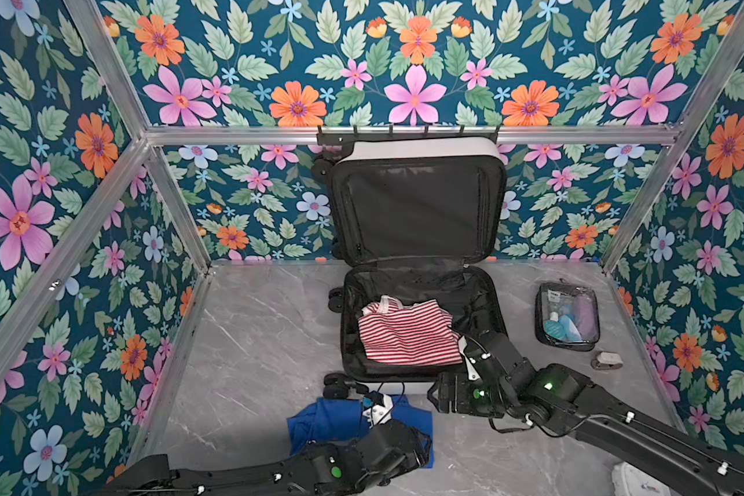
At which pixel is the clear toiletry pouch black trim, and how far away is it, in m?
(567, 314), 1.095 m
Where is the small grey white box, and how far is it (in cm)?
(605, 360), 97.6 cm
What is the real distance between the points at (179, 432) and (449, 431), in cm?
58.0
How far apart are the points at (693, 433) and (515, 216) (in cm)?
65.2
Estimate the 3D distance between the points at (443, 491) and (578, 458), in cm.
29.1
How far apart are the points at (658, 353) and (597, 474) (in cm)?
39.0
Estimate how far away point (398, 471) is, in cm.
69.5
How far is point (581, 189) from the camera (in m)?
1.08
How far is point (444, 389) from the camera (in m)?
0.71
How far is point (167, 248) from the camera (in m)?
1.09
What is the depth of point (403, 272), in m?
1.06
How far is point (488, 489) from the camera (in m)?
0.84
